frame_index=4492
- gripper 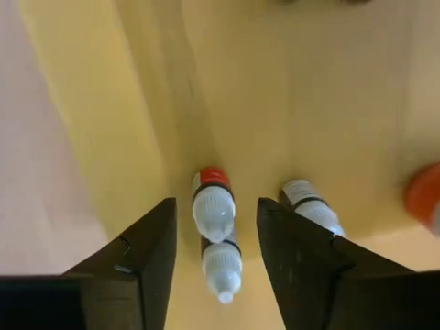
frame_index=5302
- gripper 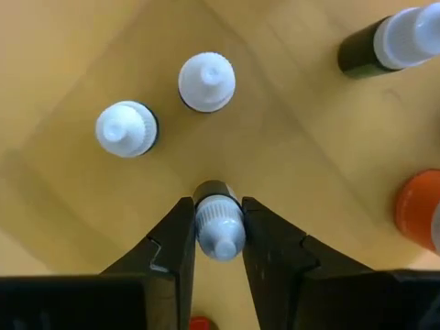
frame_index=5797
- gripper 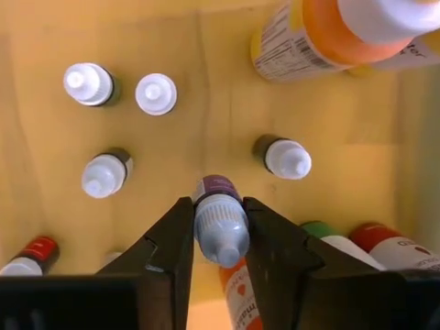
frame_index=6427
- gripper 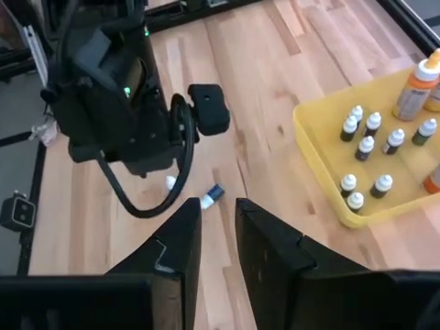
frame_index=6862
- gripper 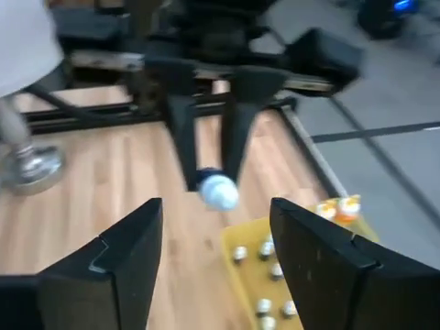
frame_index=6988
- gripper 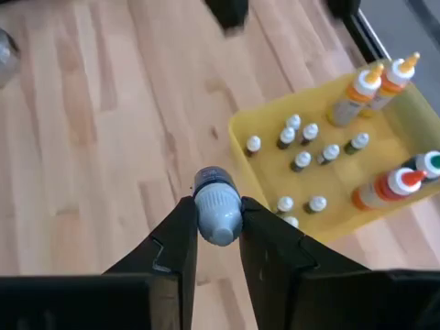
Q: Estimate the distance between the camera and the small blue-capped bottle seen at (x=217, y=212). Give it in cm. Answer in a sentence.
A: The distance from the camera to the small blue-capped bottle seen at (x=217, y=212) is 9.6 cm.
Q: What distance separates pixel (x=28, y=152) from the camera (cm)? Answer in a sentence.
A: Relative to the camera, pixel (x=28, y=152) sits at a depth of 42.6 cm.
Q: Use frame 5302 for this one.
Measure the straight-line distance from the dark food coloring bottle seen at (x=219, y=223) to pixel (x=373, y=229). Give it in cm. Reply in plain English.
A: Straight-line distance, the dark food coloring bottle seen at (x=219, y=223) to pixel (x=373, y=229): 9.0 cm.
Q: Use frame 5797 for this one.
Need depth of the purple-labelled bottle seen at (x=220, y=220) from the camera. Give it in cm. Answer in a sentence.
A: The camera is separated from the purple-labelled bottle seen at (x=220, y=220) by 8.6 cm.
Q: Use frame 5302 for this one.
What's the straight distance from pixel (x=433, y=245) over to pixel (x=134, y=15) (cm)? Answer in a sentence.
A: The distance from pixel (x=433, y=245) to pixel (x=134, y=15) is 14.7 cm.
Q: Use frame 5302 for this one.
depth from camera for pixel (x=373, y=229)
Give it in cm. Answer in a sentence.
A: From the lens, pixel (x=373, y=229) is about 14.3 cm away.
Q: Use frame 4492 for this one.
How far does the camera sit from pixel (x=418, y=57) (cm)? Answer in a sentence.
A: The range from the camera to pixel (x=418, y=57) is 14.1 cm.
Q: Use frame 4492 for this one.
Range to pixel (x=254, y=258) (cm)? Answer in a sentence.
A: From where the picture was taken, pixel (x=254, y=258) is about 17.1 cm away.
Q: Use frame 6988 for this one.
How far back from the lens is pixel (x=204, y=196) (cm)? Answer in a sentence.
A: Pixel (x=204, y=196) sits 10.3 cm from the camera.
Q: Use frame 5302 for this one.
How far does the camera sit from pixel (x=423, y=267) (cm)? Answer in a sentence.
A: In camera coordinates, pixel (x=423, y=267) has a depth of 14.9 cm.
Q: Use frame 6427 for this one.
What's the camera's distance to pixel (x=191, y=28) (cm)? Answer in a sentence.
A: Along the camera's viewing axis, pixel (x=191, y=28) is 69.2 cm out.
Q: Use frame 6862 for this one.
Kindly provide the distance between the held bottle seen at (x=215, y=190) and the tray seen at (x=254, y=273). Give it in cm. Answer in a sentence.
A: Measured point to point, the held bottle seen at (x=215, y=190) and the tray seen at (x=254, y=273) are 42.4 cm apart.
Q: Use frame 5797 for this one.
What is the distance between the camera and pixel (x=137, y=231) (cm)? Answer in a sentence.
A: Pixel (x=137, y=231) is at a depth of 17.1 cm.
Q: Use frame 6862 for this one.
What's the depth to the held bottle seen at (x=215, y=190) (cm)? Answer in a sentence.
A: The distance between the lens and the held bottle seen at (x=215, y=190) is 14.8 cm.
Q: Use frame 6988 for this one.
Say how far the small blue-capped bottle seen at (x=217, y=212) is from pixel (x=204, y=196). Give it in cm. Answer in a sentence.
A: distance from the small blue-capped bottle seen at (x=217, y=212) to pixel (x=204, y=196) is roughly 0.9 cm
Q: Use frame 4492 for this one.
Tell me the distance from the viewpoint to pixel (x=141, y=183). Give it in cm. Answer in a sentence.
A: Relative to the camera, pixel (x=141, y=183) sits at a depth of 15.2 cm.
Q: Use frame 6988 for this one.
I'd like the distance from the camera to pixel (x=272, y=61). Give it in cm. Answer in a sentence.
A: In camera coordinates, pixel (x=272, y=61) has a depth of 50.1 cm.
